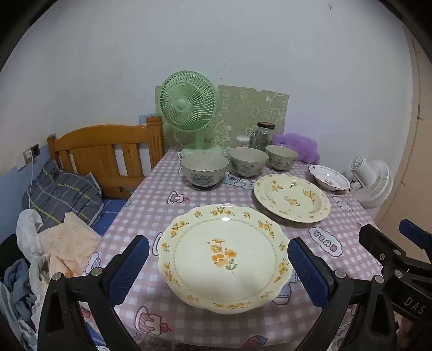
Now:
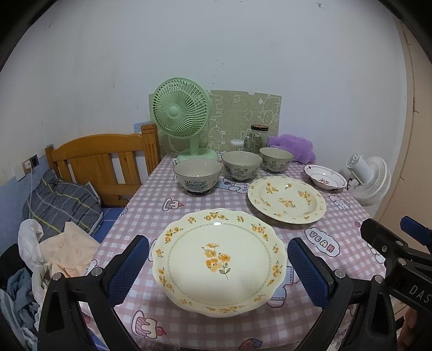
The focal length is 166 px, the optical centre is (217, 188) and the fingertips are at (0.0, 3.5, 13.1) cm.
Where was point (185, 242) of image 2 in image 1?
[191, 236]
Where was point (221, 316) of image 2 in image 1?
[228, 312]
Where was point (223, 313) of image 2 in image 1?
[230, 309]
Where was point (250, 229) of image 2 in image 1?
[256, 226]
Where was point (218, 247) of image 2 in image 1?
[224, 242]
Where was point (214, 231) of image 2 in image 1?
[221, 226]
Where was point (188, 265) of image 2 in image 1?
[194, 260]
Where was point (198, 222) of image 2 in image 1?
[204, 216]
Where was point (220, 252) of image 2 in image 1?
[226, 248]
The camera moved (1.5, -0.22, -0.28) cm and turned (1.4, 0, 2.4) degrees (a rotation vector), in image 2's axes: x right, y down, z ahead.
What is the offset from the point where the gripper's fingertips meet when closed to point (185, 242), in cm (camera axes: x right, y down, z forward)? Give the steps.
Same point in image 1: (191, 236)
Lens distortion: small
Without the rotation = (191, 236) rotated by (-1.4, 0, -2.4) degrees = (193, 241)
Parallax in x = 193 - 185 = 8 px, too small to triangulate
Estimated depth ≈ 28.7 cm
Right of the camera ≈ -5.8 cm
Down from the camera ≈ 9.7 cm
Offset = (right, down, depth) - fingertips = (-5.8, 9.7, 28.7) - (0.0, 3.5, 13.1) = (-5.8, 6.2, 15.6) cm
If I closed now, would that point be between the fingertips? no
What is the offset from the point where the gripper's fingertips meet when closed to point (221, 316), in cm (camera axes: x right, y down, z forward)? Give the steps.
Same point in image 1: (228, 312)
Lens distortion: too large to triangulate
Estimated depth ≈ 15.6 cm
Right of the camera ≈ 0.5 cm
Down from the camera ≈ 15.3 cm
Offset = (right, down, depth) - fingertips = (0.5, 15.3, 15.6) - (0.0, 3.5, 13.1) = (0.5, 11.8, 2.5) cm
If I closed now, would that point be between the fingertips? no
